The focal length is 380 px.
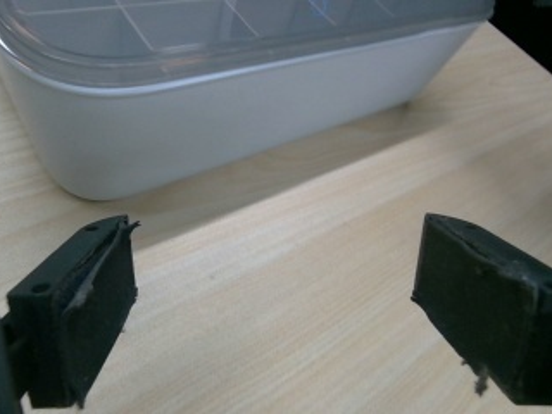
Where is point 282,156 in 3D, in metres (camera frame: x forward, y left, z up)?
(0.243, -0.003, 0.033)

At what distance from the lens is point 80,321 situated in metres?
0.07

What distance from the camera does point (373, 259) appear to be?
22.6 centimetres

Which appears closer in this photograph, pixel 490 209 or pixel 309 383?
pixel 309 383

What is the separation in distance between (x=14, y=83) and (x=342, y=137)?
20.7 cm

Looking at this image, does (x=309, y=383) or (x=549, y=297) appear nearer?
(x=549, y=297)

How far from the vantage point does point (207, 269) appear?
0.604ft

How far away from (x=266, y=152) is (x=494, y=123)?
9.90 inches

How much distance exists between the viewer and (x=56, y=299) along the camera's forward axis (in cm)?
6.0

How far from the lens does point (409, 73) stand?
25.9 cm

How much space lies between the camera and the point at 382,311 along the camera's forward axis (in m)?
0.21

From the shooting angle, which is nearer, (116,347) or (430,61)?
(116,347)

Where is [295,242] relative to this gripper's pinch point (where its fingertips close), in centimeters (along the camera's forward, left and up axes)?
(9.8, -1.0, -1.2)

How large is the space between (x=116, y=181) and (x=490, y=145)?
0.32m

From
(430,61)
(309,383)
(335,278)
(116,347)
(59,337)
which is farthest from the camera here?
(430,61)

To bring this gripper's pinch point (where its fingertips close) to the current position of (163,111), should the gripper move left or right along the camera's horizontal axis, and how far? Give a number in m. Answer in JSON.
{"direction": "left", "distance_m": 0.043}

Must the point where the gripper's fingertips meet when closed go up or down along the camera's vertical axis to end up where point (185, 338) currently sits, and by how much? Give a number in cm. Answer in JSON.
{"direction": "down", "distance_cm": 5.1}

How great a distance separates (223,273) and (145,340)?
0.158ft

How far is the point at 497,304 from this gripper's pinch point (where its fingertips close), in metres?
0.06

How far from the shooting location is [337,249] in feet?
0.72

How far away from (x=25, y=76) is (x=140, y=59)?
38mm

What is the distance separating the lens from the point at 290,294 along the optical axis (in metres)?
0.19

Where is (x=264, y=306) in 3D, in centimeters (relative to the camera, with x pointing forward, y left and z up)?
(18.5, 0.6, -4.9)

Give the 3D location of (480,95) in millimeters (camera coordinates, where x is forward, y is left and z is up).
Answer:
(390, -203, 111)

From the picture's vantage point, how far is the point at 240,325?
0.18 metres

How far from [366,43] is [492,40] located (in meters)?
0.39

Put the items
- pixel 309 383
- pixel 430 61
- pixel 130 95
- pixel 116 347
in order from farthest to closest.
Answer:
1. pixel 430 61
2. pixel 309 383
3. pixel 116 347
4. pixel 130 95
